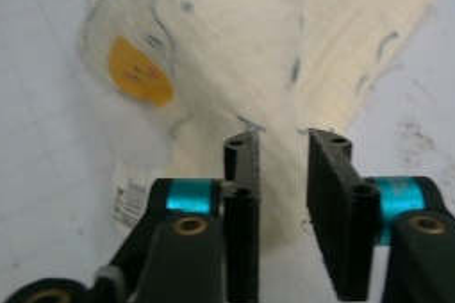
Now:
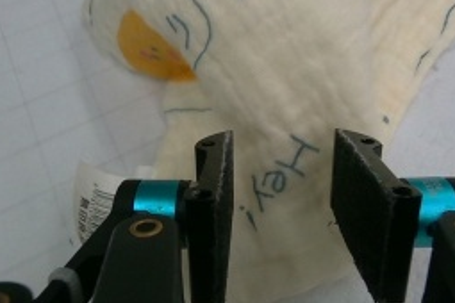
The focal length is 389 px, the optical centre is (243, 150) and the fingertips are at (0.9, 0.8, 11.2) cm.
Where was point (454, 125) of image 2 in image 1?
[387, 133]
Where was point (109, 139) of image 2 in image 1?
[109, 150]
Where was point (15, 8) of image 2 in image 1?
[22, 41]
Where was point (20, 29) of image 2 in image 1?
[28, 59]
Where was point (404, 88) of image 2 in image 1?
[346, 105]
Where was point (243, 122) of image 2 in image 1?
[222, 126]
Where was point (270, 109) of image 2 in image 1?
[238, 113]
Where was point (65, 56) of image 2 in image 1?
[67, 82]
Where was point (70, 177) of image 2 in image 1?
[78, 181]
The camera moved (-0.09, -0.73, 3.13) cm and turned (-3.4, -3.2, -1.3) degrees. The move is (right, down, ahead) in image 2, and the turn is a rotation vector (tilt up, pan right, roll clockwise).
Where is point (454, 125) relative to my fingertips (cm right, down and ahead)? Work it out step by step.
In image 1: (387, 133)
Lens distortion: small
Without the rotation = (387, 133) rotated by (3.4, 3.2, 1.3) degrees = (414, 113)
Shift in x = 414 - 454 = -40 px
Pixels from centre = 414 - 243 = 171 px
Depth = (focal length * move right - pixels from centre * move ahead) / shift = (389 * (-0.09) - 171 * 3.13) / (-40) = (-35.01 - 535.23) / (-40) = -570.24 / (-40) = 14.3 cm
Right of the camera = (x - centre x) * depth / focal length = (454 - 243) * 14.3 / 389 = 7.8 cm
Down from the camera = (y - centre y) * depth / focal length = (125 - 150) * 14.3 / 389 = -0.9 cm
From the fingertips = (right, down, depth) - fingertips = (7.8, -0.9, 14.3) - (0.9, 0.8, 11.2) = (6.9, -1.7, 3.1) cm
Is that point where the fingertips would close? no
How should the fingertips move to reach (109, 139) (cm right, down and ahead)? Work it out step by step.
In image 1: (109, 150)
Lens distortion: small
Without the rotation = (109, 150) rotated by (3.4, 3.2, 1.3) degrees = (133, 124)
Shift in x = 133 - 109 = 24 px
Pixels from centre = 133 - 243 = -110 px
Depth = (focal length * move right - pixels from centre * move ahead) / shift = (389 * (-0.09) - (-110) * 3.13) / 24 = (-35.01 - (-344.3)) / 24 = 309.29 / 24 = 12.9 cm
Right of the camera = (x - centre x) * depth / focal length = (109 - 243) * 12.9 / 389 = -4.4 cm
Down from the camera = (y - centre y) * depth / focal length = (139 - 150) * 12.9 / 389 = -0.4 cm
From the fingertips = (right, down, depth) - fingertips = (-4.4, -0.4, 12.9) - (0.9, 0.8, 11.2) = (-5.3, -1.2, 1.7) cm
Is that point where the fingertips would close? no
